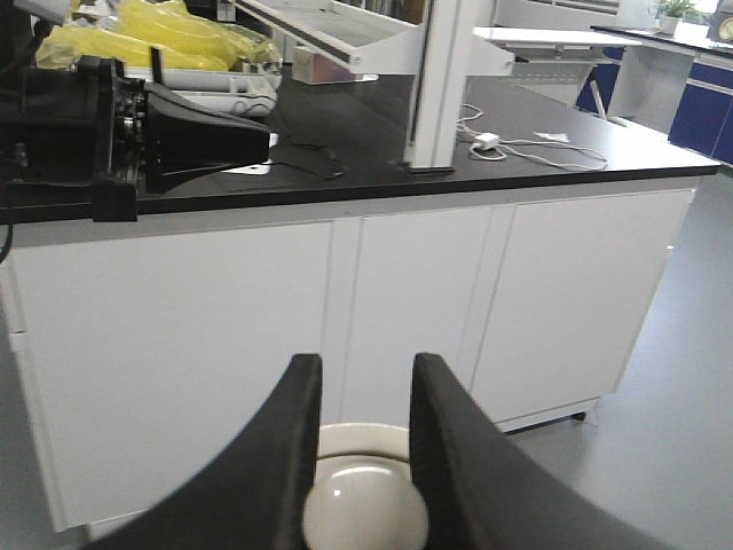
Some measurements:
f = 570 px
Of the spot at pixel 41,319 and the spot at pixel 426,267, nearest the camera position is the spot at pixel 41,319.
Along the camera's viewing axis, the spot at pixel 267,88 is 1375 mm out.
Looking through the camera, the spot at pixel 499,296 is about 1259 mm away.
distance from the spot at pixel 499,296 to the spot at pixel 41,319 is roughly 883 mm
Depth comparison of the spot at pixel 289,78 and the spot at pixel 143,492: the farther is the spot at pixel 289,78.
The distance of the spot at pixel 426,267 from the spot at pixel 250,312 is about 357 mm.
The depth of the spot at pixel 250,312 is 1037 mm.
